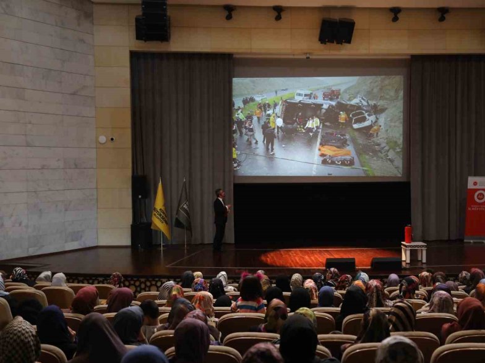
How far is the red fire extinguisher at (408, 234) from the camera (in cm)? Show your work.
Edges: (408, 225), (408, 243)
Real size ≈ 30.9 cm
Size in pixels = 243 − 225 = 18 px
Focal length ≈ 590 px
Depth = focal length × real size / size in pixels = 590 × 30.9 / 18 = 1012.8 cm
